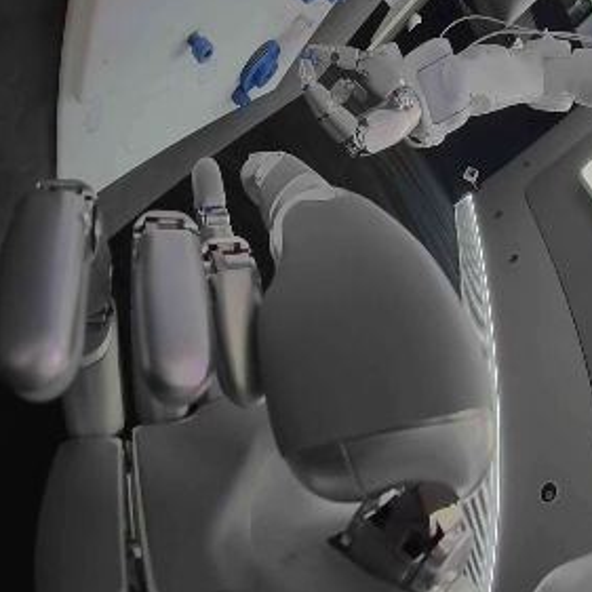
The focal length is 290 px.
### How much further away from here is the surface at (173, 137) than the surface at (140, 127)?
Around 2.8 in

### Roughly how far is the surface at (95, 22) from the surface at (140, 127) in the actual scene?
Around 4.8 in

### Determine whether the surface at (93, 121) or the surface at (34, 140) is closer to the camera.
The surface at (34, 140)

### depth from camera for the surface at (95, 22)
Around 2.7 in

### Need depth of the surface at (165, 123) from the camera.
Around 8.4 in

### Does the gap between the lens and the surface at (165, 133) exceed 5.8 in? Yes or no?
Yes

